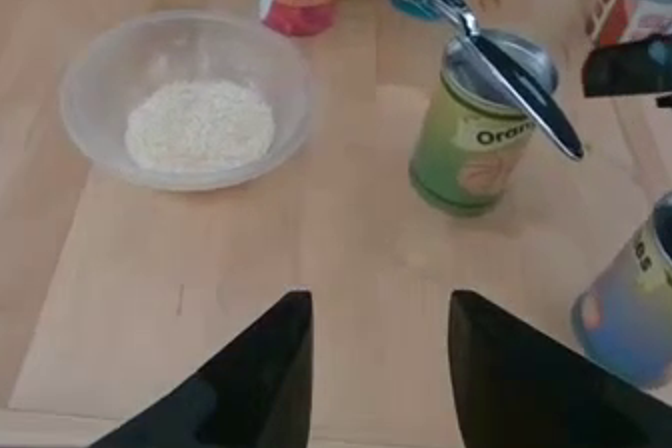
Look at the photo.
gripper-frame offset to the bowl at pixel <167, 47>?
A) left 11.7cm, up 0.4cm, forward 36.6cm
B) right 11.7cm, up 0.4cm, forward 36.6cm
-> A
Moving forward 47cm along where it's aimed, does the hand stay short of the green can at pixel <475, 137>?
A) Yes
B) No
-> B
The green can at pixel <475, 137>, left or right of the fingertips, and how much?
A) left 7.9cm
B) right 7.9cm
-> B
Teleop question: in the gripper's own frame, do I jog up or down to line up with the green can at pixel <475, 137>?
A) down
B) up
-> A
